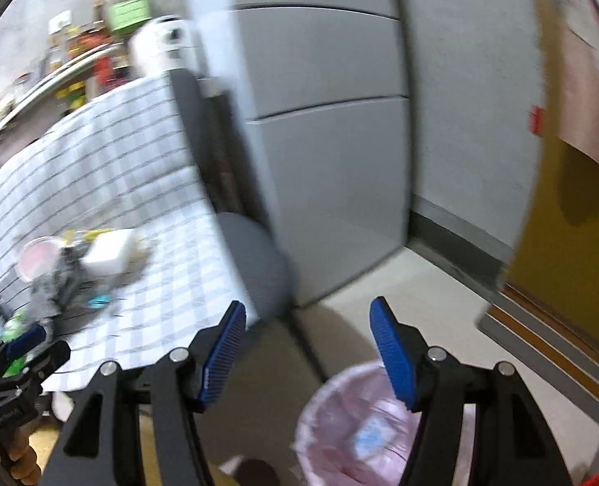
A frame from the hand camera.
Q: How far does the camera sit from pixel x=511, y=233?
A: About 59.1cm
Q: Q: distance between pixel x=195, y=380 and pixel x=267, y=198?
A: About 57.1cm
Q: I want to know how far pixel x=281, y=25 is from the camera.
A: About 39.2cm
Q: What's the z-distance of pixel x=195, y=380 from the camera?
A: About 6.2cm
